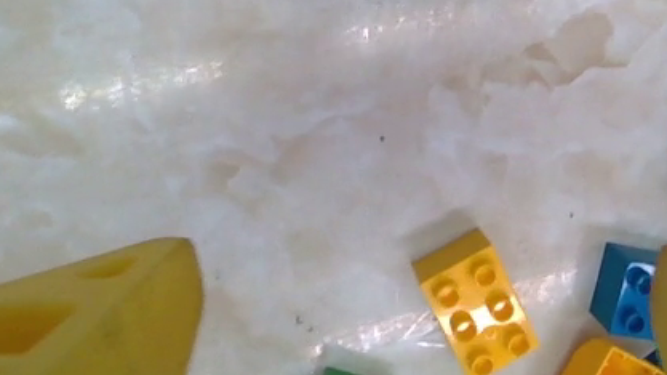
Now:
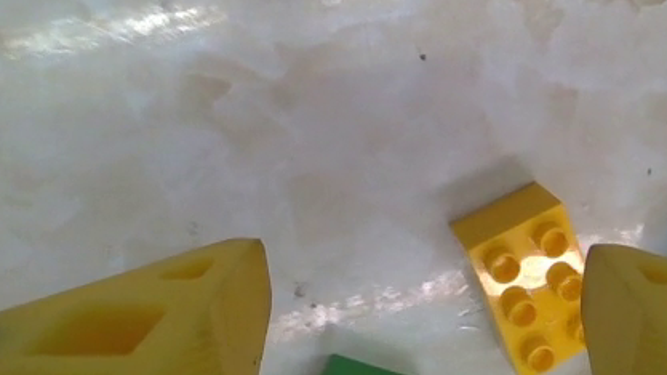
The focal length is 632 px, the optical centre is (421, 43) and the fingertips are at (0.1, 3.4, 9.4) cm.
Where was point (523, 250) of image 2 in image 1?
[463, 282]
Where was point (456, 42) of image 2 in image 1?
[407, 126]
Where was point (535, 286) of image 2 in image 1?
[475, 309]
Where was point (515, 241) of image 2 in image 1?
[457, 275]
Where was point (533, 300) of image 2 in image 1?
[474, 320]
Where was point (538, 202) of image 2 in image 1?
[475, 245]
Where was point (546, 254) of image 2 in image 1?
[480, 284]
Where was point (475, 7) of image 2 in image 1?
[420, 98]
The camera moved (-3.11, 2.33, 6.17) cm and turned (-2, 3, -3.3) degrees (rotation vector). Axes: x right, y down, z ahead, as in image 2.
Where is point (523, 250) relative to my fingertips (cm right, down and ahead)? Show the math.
Same point in image 1: (463, 282)
Lens distortion: small
With the camera's turn undone = (463, 282) rotated by (2, -3, 3.3) degrees = (417, 258)
Parallax in x = 417 - 523 = -106 px
Pixels from centre = 417 - 421 = -4 px
Depth = (focal length * move right - pixels from centre * move ahead) / parallax = (632 * (-3.11) - (-4) * 6.17) / (-106) = (-1965.52 - (-24.68)) / (-106) = -1940.84 / (-106) = 18.3 cm
Right of the camera = (x - centre x) * depth / focal length = (523 - 421) * 18.3 / 632 = 3.0 cm
Down from the camera = (y - centre y) * depth / focal length = (250 - 43) * 18.3 / 632 = 6.0 cm
Offset = (right, down, depth) - fingertips = (3.0, 6.0, 18.3) - (0.1, 3.4, 9.4) = (2.9, 2.6, 8.9) cm
Would closing now pinch that exact spot? no
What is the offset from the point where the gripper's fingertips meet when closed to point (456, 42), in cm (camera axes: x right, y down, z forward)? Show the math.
Same point in image 1: (407, 126)
Lens distortion: small
With the camera's turn undone = (407, 126) rotated by (2, -3, 3.3) degrees = (370, 102)
Parallax in x = 370 - 456 = -86 px
Pixels from centre = 370 - 421 = -51 px
Depth = (focal length * move right - pixels from centre * move ahead) / parallax = (632 * (-3.11) - (-51) * 6.17) / (-86) = (-1965.52 - (-314.67)) / (-86) = -1650.85 / (-86) = 19.2 cm
Right of the camera = (x - centre x) * depth / focal length = (456 - 421) * 19.2 / 632 = 1.1 cm
Down from the camera = (y - centre y) * depth / focal length = (42 - 43) * 19.2 / 632 = 0.0 cm
Offset = (right, down, depth) - fingertips = (1.1, 0.0, 19.2) - (0.1, 3.4, 9.4) = (1.0, -3.4, 9.8) cm
Would closing now pinch that exact spot? no
